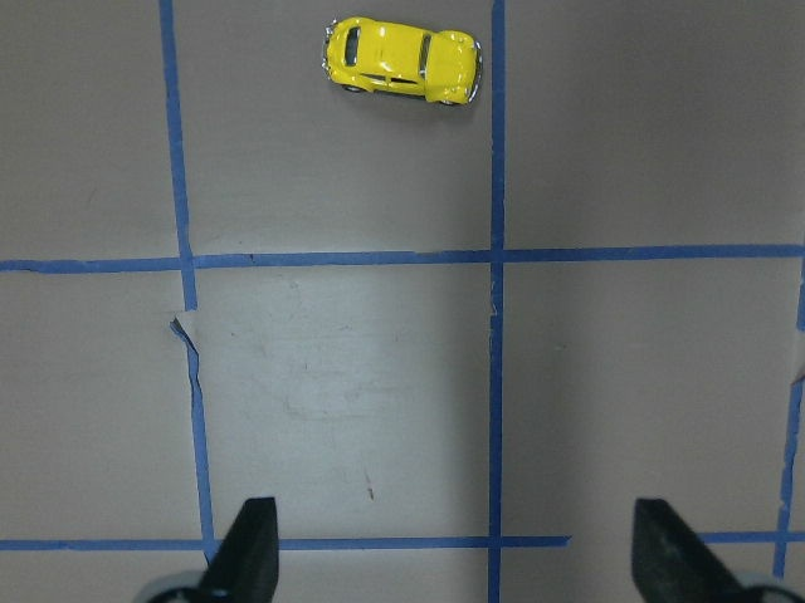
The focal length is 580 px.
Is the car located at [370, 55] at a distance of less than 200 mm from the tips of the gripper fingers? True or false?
false

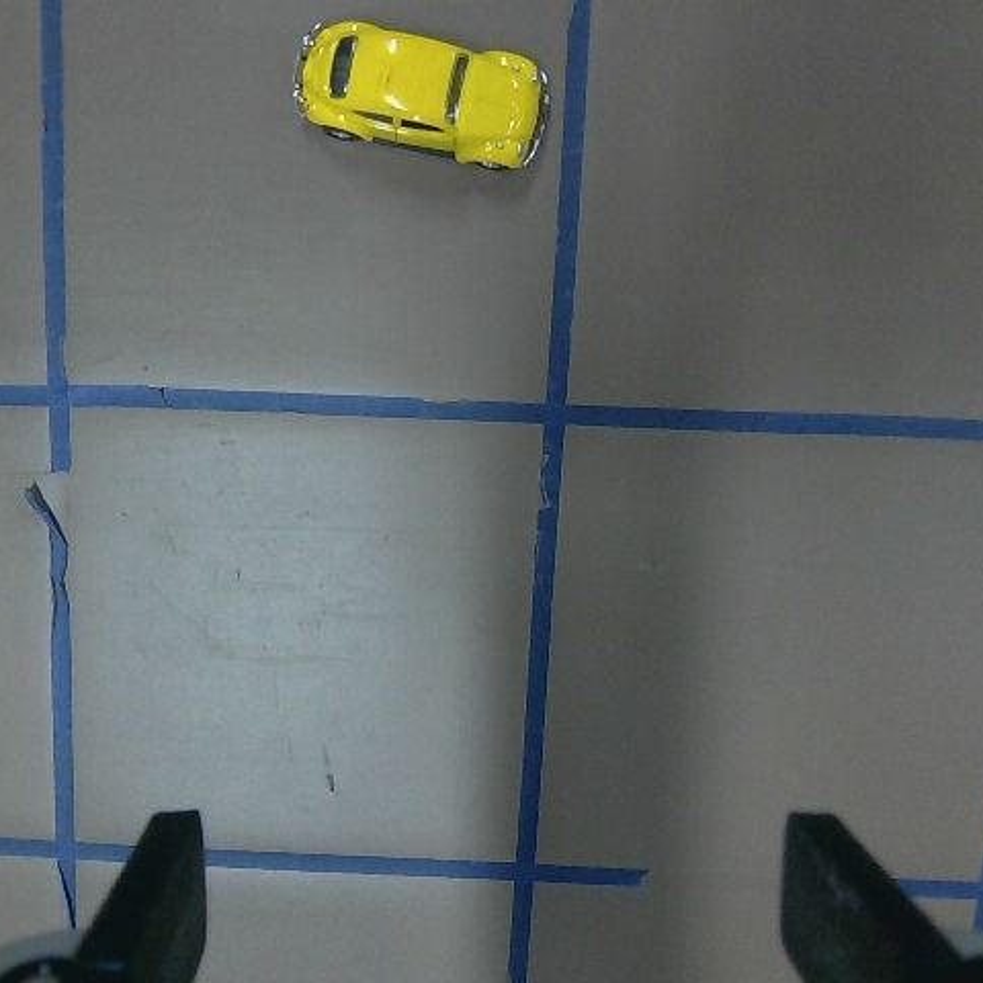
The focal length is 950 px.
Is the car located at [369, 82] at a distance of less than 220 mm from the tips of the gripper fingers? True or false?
false

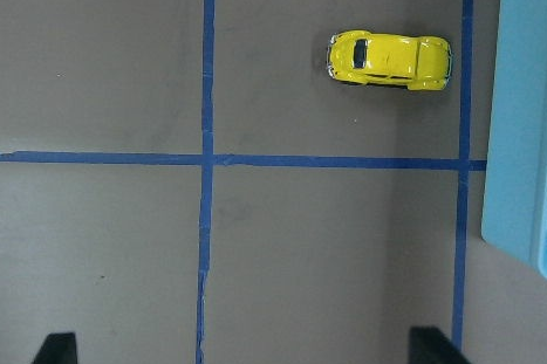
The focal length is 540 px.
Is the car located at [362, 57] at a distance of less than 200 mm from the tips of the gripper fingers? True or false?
false

